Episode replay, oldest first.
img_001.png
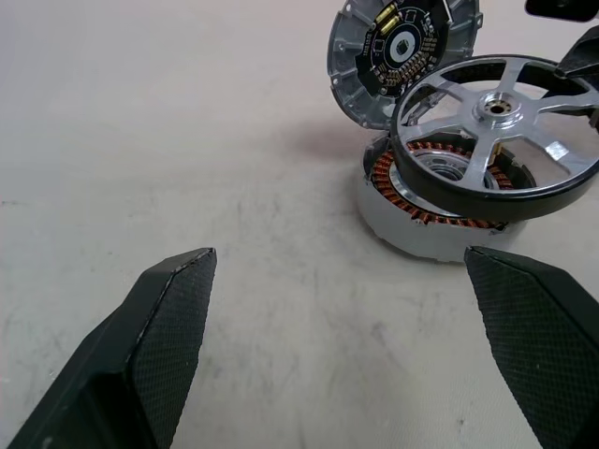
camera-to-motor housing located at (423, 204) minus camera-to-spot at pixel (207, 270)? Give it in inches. About 2.3 in.
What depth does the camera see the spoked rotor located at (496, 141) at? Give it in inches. About 5.4 in.
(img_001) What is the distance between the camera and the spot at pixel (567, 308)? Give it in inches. About 2.6 in.
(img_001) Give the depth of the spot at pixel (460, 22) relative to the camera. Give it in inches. About 6.8 in.
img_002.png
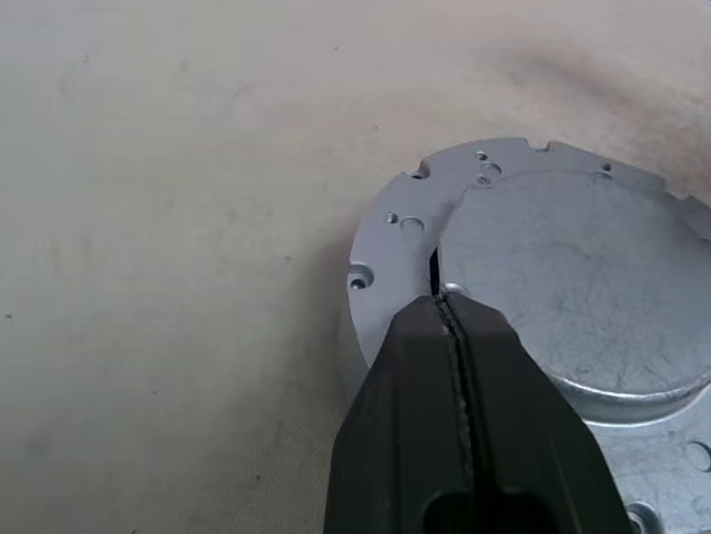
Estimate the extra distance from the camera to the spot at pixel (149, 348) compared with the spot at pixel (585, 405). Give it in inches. About 1.3 in.
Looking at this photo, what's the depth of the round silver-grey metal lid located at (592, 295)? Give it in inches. About 4.3 in.
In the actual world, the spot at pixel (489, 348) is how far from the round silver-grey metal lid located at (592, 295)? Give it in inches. About 1.9 in.
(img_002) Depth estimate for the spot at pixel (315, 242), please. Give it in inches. About 6.2 in.
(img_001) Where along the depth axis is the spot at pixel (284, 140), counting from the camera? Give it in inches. About 9.1 in.
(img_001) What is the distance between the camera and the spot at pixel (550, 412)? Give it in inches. About 2.7 in.
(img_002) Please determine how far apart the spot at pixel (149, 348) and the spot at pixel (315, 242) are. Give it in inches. About 2.0 in.
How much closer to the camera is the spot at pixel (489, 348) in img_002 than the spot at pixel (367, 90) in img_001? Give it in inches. 4.2 in.
